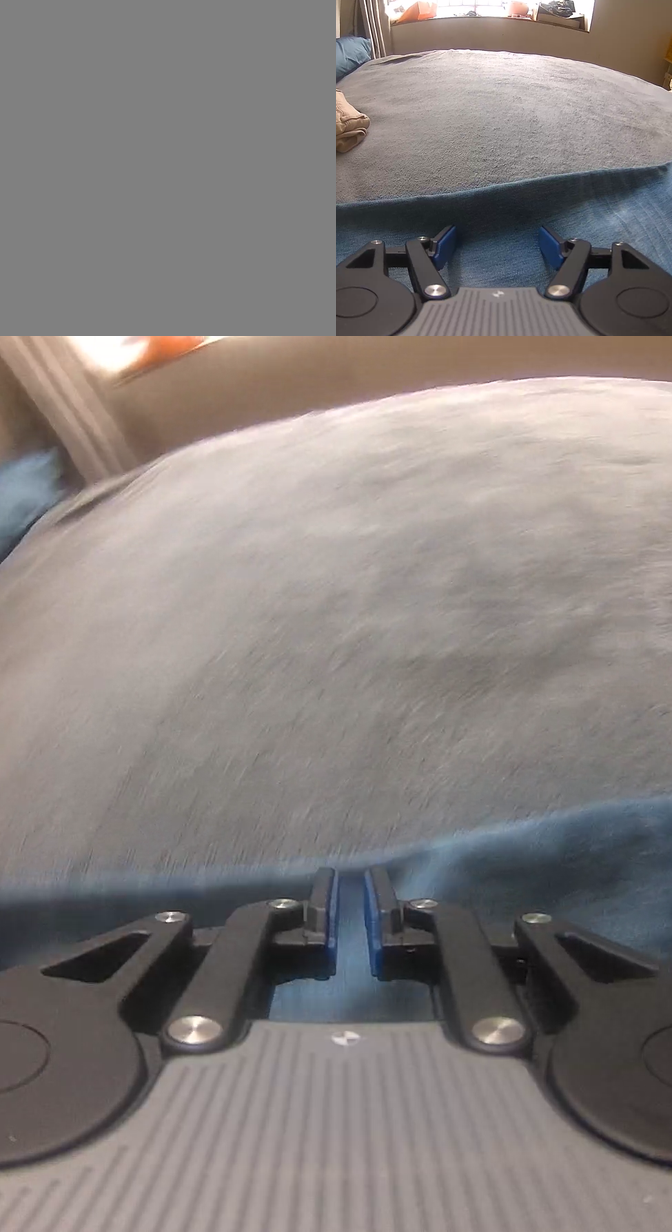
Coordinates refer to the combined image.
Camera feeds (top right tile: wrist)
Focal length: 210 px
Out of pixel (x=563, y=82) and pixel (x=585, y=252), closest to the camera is pixel (x=585, y=252).
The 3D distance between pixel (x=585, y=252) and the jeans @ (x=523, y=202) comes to 4 inches.
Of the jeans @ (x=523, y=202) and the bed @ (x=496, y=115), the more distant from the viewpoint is the bed.
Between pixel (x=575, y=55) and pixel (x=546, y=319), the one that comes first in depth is pixel (x=546, y=319).
